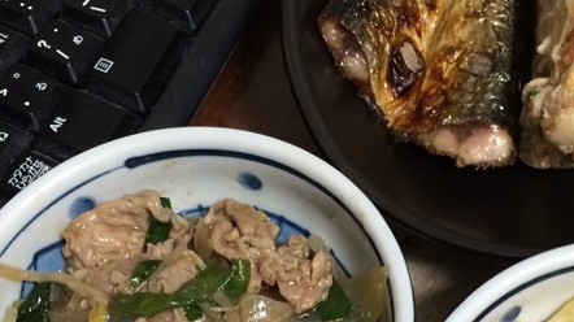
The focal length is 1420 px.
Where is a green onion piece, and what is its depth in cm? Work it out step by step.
Pixel: (174, 299)
Endpoints: (112, 313), (230, 274)
Size in the image = √((230 - 112)² + (313 - 274)²) = 124 px
Real size ≈ 3.5 cm
Depth = focal length × real size / size in the image = 1420 × 3.5 / 124 = 40.1 cm
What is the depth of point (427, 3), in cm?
48.4
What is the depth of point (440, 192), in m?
0.45
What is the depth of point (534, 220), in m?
0.44
